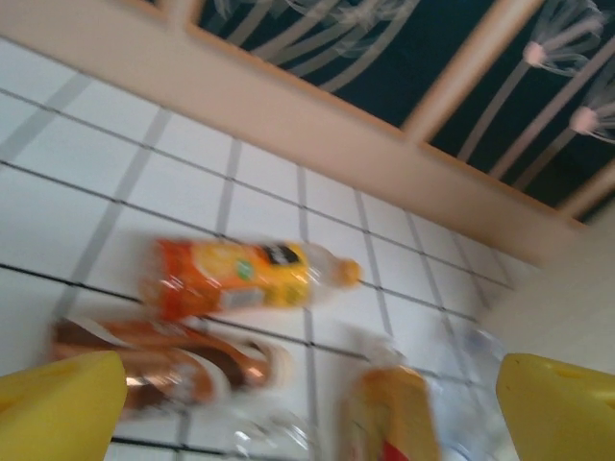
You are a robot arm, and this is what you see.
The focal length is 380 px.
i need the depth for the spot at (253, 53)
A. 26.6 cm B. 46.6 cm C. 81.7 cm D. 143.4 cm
B
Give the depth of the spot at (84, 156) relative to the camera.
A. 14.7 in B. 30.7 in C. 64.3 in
A
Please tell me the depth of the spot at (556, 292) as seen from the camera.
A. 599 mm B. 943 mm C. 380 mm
C
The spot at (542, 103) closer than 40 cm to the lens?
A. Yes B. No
B
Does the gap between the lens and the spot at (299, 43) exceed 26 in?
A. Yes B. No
B
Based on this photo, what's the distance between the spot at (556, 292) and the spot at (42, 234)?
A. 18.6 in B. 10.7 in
A
